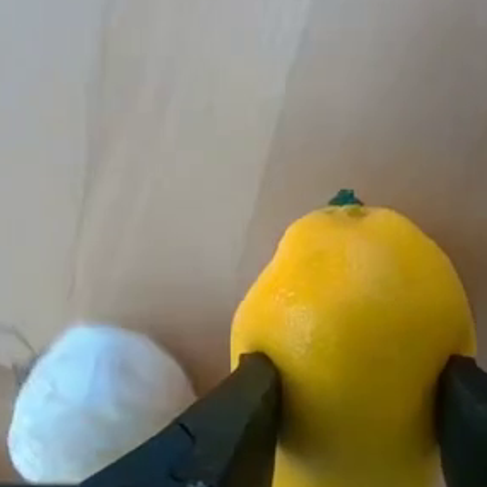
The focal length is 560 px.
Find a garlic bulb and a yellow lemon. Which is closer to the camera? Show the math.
Garlic bulb: pixel (105, 392), depth ≈ 14.5 cm
Yellow lemon: pixel (351, 313), depth ≈ 9.2 cm
Comparison: 9.2 < 14.5
Closer to the camera: yellow lemon
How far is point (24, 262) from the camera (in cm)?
16.7
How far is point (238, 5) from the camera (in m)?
0.13
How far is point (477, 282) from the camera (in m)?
0.14
